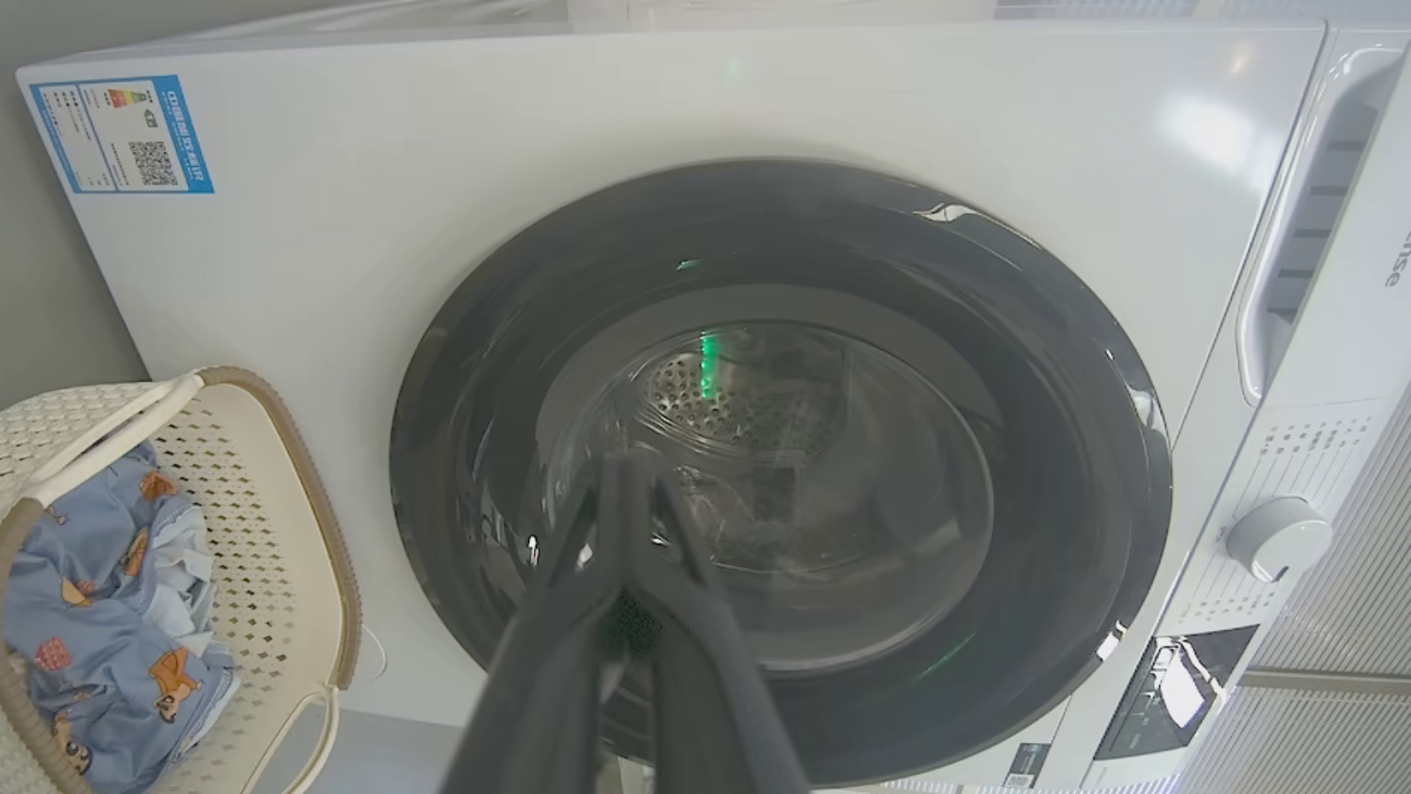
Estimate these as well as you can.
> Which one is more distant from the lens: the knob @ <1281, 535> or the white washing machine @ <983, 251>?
Farther: the knob
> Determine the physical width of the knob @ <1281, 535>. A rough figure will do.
Probably around 5 centimetres.
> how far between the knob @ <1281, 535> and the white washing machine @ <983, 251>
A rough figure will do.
roughly 27 centimetres
